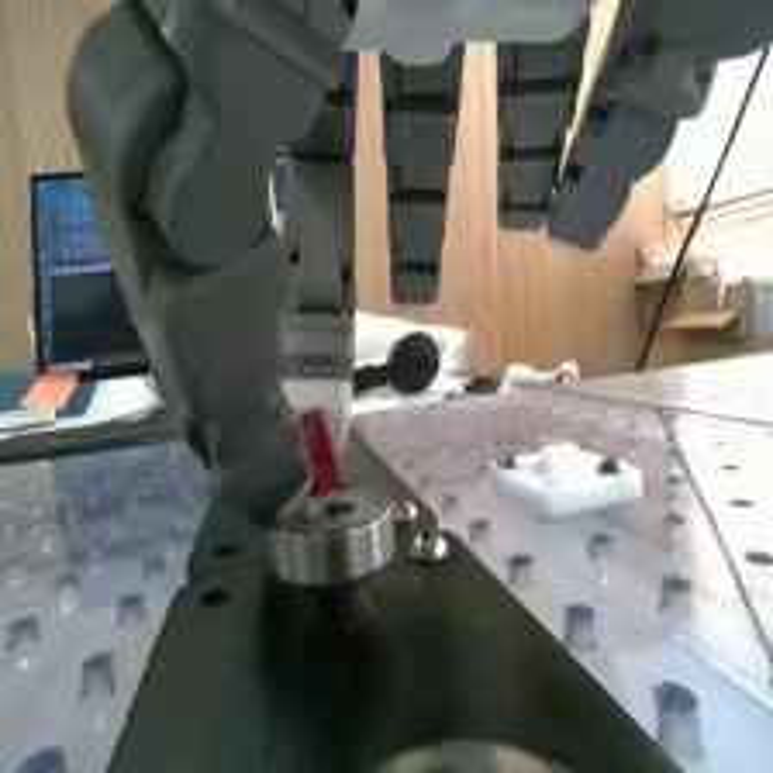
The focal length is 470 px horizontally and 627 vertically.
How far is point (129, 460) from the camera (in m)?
0.304
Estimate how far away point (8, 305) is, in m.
2.354
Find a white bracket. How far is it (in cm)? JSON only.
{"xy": [567, 481], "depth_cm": 15.4}
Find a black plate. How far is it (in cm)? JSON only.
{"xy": [370, 664], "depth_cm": 7.7}
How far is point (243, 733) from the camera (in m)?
0.066
